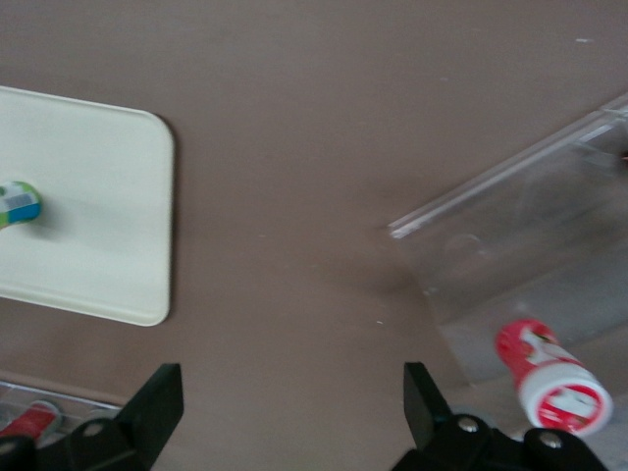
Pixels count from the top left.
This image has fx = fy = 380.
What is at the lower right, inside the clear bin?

A red and white container

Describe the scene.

A brownish surface holds a pale tray on the left with a small green and blue item on it, partly cut off by the edge. On the right is a clear plastic bin with a red and white container in it, and another clear container with something red is at the lower left. Two black gripper fingers reach in from the bottom.

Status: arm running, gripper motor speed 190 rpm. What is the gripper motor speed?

The gripper motor speed is 190 rpm.

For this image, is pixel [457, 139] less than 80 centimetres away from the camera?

Yes

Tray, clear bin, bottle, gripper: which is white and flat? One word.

Tray

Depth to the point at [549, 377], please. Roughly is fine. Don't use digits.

Twenty-seven centimetres

